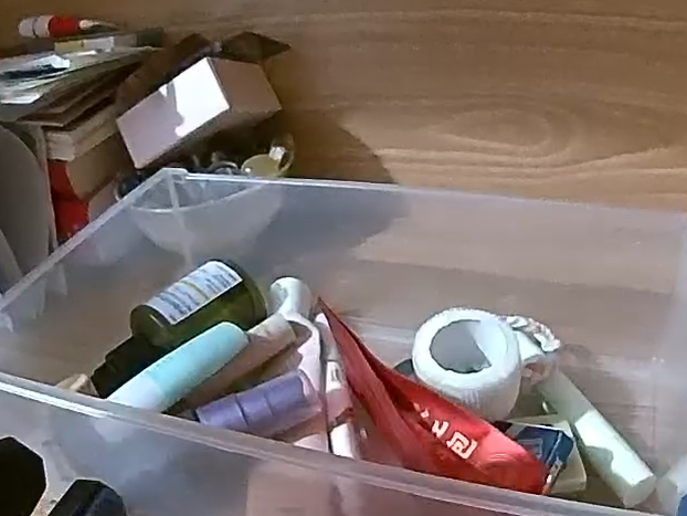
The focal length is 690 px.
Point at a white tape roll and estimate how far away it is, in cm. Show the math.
Position in the image: (462, 354)
Edges: (418, 329), (521, 382)
Apparent span = sqrt((521 - 418)^2 + (382 - 329)^2) = 116 px
Actual span: about 4.2 cm
Depth = focal length * actual span / apparent span = 690 * 4.2 / 116 = 25.0 cm
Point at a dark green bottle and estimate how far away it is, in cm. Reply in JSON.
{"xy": [210, 294], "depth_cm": 29.7}
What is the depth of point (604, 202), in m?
0.40
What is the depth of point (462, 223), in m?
0.30
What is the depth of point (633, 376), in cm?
29.5
